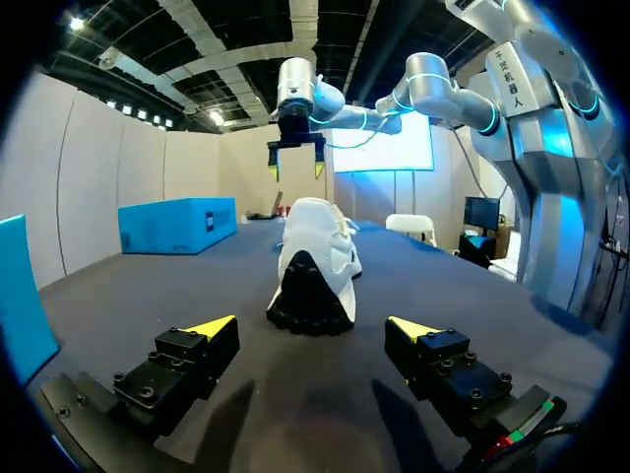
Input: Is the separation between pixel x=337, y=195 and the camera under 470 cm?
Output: Yes.
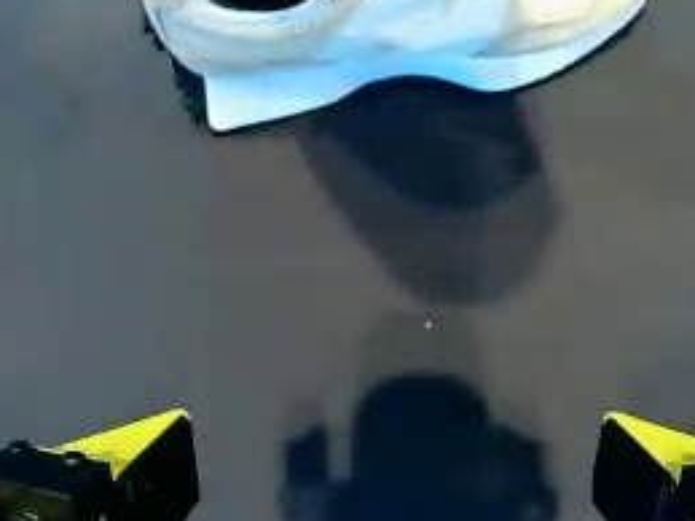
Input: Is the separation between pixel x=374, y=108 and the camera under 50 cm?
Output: Yes.
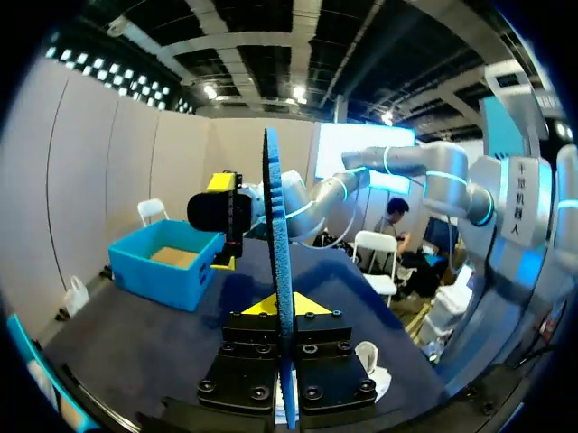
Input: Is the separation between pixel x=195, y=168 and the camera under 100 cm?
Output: No.
